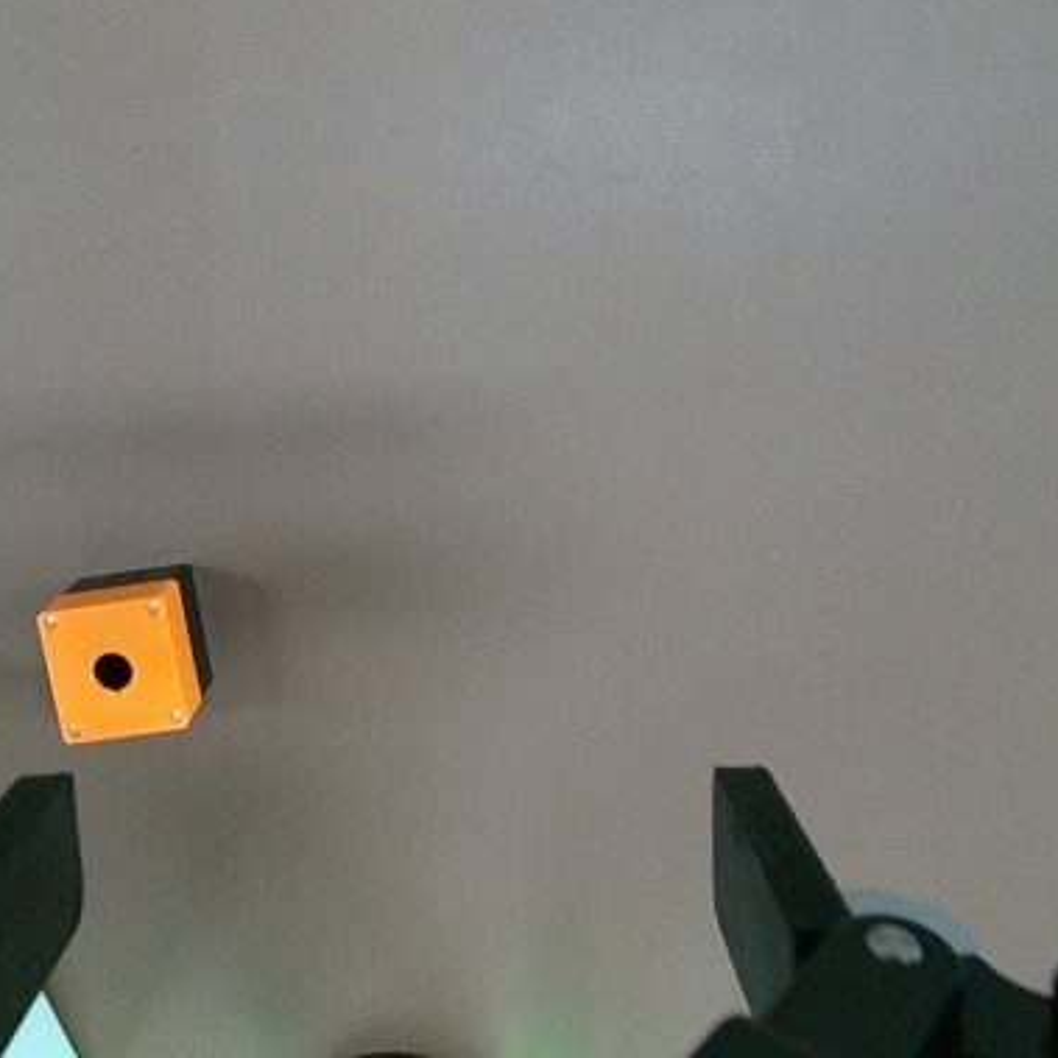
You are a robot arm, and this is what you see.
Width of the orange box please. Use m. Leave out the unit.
0.087

